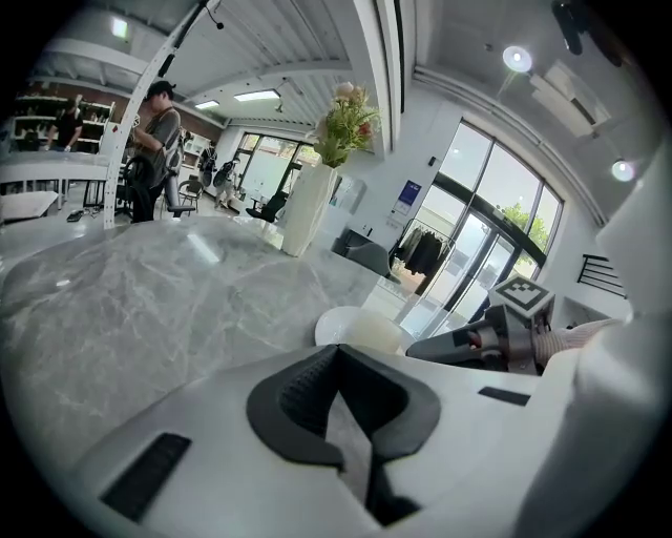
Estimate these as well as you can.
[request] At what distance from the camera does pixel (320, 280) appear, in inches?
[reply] approximately 13 inches
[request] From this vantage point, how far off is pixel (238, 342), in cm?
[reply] approximately 12 centimeters
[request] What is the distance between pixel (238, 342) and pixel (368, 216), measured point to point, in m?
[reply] approximately 3.21 meters
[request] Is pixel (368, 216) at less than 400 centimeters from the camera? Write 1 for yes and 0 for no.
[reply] 1
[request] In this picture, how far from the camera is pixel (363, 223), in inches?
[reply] approximately 121 inches
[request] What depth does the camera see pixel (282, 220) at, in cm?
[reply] approximately 315 centimeters
